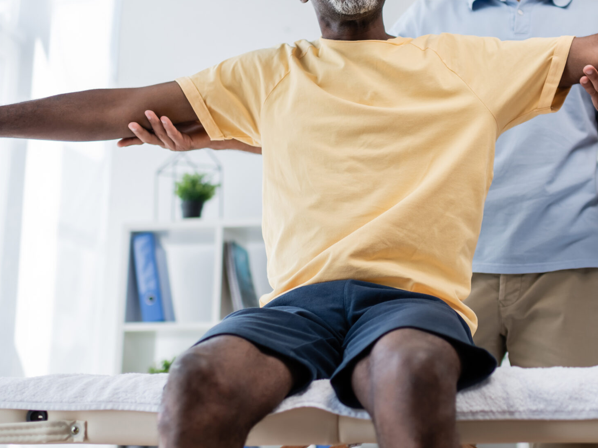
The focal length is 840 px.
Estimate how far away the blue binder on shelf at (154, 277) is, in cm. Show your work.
Endpoints: (150, 232), (150, 322)
True span ≈ 27.2 cm
Span in pixels = 322 − 232 = 90 px
Distance from the camera = focal length × true span ÷ span in pixels = 840 × 27.2 ÷ 90 = 253.9 cm
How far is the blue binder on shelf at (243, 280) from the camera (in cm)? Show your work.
Endpoints: (230, 241), (245, 308)
True span ≈ 20.3 cm
Span in pixels = √((245 − 230)² + (308 − 241)²) = 69 px
Distance from the camera = focal length × true span ÷ span in pixels = 840 × 20.3 ÷ 69 = 247.1 cm
